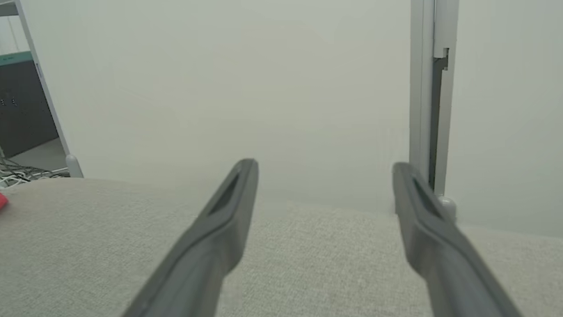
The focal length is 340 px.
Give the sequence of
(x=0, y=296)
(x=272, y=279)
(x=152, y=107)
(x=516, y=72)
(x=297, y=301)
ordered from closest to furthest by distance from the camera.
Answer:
(x=297, y=301)
(x=272, y=279)
(x=0, y=296)
(x=516, y=72)
(x=152, y=107)

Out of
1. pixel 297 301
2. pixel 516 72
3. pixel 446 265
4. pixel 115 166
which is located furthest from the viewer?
pixel 115 166

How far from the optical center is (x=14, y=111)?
1.88 meters

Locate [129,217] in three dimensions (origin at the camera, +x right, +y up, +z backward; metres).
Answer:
(-0.169, -0.065, -0.405)

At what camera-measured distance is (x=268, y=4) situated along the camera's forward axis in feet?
1.95

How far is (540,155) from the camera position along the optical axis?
468mm

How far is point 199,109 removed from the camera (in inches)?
30.12

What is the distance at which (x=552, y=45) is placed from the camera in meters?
0.41

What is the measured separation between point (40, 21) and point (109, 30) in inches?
9.78

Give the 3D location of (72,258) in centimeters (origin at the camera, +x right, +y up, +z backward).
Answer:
(-19.0, -9.1, -33.5)

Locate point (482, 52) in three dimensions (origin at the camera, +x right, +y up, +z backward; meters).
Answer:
(0.293, 0.156, -0.458)

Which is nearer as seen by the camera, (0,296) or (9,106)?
(0,296)

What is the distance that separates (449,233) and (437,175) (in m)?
0.54

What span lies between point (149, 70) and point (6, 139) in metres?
1.52

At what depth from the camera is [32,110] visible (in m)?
1.97

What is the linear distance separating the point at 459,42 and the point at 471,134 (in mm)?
146

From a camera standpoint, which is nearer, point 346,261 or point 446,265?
point 446,265

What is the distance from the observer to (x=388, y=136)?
1.897 ft

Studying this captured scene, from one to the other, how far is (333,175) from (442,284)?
601mm

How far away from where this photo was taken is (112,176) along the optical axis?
0.99 m

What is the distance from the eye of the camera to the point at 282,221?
1.175ft

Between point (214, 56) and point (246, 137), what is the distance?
17.2 cm

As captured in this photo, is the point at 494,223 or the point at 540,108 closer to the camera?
the point at 540,108
